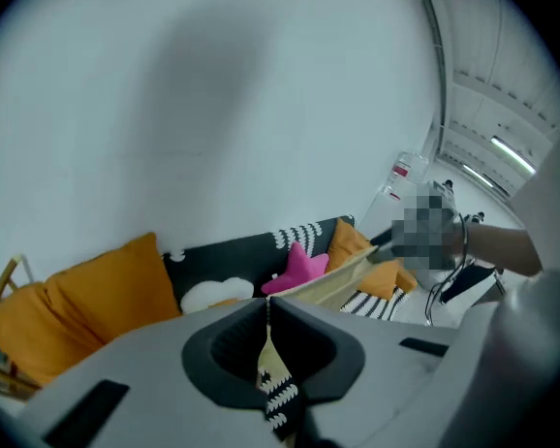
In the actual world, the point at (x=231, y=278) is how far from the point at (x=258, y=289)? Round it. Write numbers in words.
sixteen centimetres
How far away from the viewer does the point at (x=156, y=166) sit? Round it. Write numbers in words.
twenty-seven centimetres
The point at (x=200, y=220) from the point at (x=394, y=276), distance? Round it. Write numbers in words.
one hundred eleven centimetres
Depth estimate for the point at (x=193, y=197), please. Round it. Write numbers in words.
thirty-eight centimetres
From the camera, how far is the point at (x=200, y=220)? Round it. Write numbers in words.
forty-three centimetres
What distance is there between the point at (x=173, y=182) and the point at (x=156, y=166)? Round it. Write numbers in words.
six centimetres
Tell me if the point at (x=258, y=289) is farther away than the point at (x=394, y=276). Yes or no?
no
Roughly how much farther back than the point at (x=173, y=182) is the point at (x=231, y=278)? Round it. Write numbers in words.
seventeen centimetres
